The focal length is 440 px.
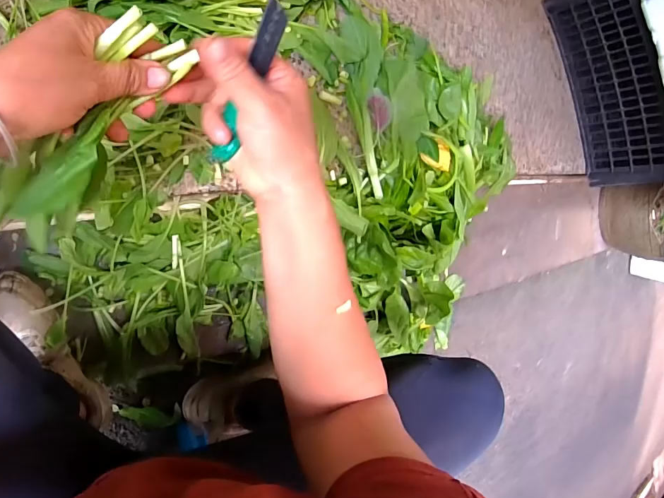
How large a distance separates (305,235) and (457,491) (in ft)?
0.640

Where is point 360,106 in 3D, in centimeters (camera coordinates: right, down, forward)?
(4.3, -18.3, 54.9)

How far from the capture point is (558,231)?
3.491 feet

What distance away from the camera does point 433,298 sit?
0.724 meters

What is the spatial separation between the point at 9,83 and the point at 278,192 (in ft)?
0.581

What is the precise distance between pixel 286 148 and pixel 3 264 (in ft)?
1.527

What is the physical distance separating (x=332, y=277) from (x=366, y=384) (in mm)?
94

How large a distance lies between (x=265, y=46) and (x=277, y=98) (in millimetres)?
34

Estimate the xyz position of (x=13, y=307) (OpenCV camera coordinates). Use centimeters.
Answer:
(-38.6, 7.5, 42.8)

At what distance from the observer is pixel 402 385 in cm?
43.6

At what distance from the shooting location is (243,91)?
245 mm

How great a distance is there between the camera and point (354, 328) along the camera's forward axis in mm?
329

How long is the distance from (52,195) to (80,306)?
1.185 feet

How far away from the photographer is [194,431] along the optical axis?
675 millimetres

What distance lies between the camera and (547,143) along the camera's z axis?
83.3cm

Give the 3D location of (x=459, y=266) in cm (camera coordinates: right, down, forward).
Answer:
(27.3, 3.6, 89.6)

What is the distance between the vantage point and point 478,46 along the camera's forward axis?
0.718m

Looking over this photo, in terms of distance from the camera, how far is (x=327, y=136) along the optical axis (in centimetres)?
52.4
